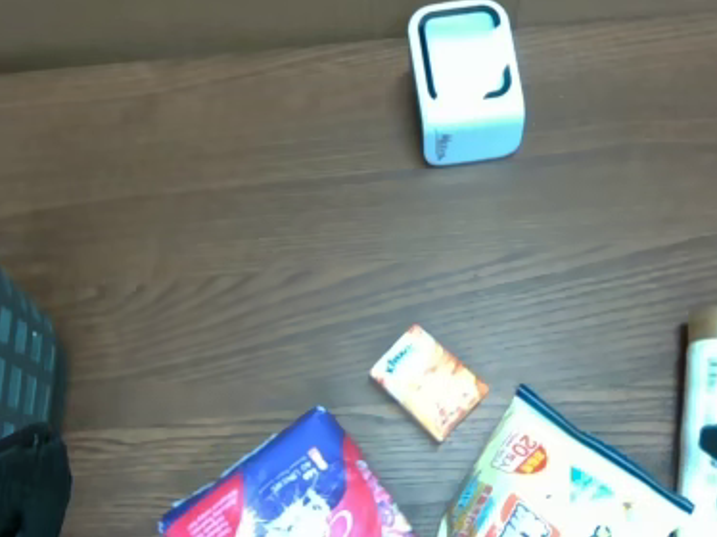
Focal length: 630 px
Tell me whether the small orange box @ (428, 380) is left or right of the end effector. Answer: right
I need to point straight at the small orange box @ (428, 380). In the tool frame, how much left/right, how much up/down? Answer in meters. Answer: 0.034 m right, then 0.229 m down
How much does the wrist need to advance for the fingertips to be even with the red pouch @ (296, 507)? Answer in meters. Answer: 0.211 m
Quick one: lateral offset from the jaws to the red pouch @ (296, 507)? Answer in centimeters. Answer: 5.6 cm left
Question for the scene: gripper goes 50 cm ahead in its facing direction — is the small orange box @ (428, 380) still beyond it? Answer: no
